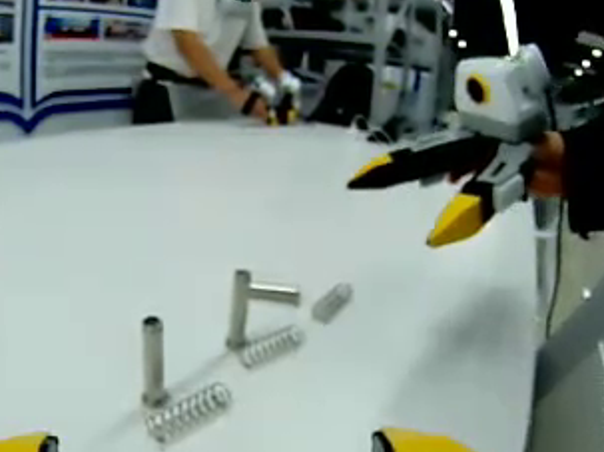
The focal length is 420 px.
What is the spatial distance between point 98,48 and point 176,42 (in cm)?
128.7

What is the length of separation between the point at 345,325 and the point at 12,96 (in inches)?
90.12

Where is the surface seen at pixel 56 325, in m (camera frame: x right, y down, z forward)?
(-0.182, 0.076, 0.273)

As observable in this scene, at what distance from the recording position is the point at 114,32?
7.437 ft

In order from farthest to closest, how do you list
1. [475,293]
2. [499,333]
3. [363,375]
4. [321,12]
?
[321,12] → [475,293] → [499,333] → [363,375]

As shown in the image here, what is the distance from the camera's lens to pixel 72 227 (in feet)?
1.470

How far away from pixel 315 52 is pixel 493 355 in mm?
2483

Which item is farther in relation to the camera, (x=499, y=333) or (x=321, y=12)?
(x=321, y=12)

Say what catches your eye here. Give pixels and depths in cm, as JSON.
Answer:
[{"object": "pins", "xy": [152, 359], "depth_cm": 20.9}, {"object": "person", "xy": [210, 30], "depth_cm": 136.0}]

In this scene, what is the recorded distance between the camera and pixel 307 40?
2440 mm

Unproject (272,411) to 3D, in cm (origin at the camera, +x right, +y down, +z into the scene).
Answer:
(-1.4, 11.2, 23.9)

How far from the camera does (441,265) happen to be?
50.0cm

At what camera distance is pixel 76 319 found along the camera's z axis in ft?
0.938

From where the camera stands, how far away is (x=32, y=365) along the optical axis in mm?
227

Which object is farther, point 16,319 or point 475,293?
point 475,293

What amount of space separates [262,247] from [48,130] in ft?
7.275

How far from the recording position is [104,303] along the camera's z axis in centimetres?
31.5

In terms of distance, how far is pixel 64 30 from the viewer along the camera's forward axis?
77.15 inches
